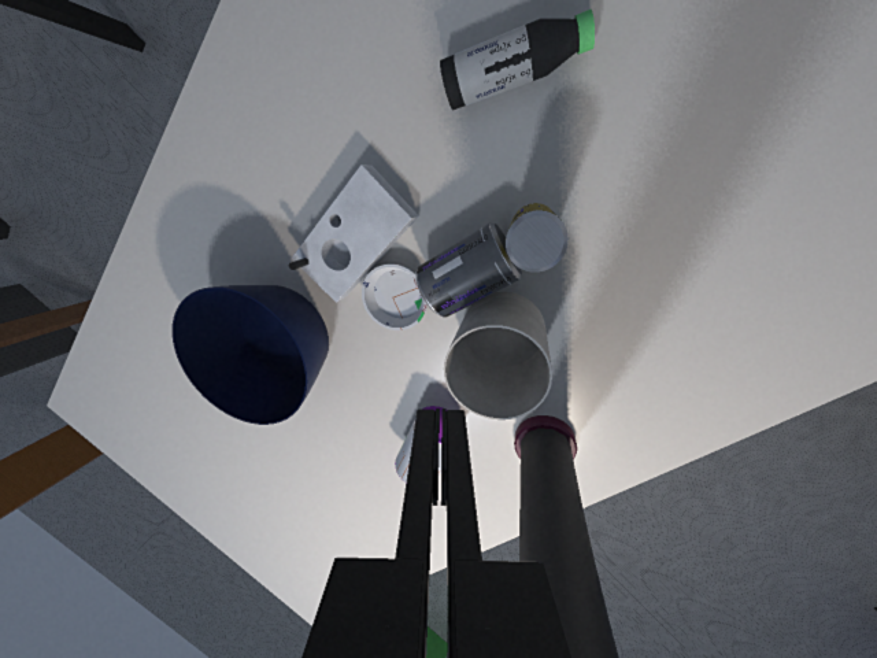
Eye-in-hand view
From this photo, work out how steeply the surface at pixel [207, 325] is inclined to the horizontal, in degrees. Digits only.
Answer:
76
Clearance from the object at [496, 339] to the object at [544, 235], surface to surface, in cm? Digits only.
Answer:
6
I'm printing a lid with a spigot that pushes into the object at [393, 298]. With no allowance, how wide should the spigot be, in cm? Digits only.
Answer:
9
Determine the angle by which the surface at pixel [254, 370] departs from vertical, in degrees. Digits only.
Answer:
16
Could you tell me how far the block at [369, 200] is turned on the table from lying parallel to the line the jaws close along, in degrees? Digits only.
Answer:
46
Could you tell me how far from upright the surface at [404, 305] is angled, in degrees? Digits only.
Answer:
90
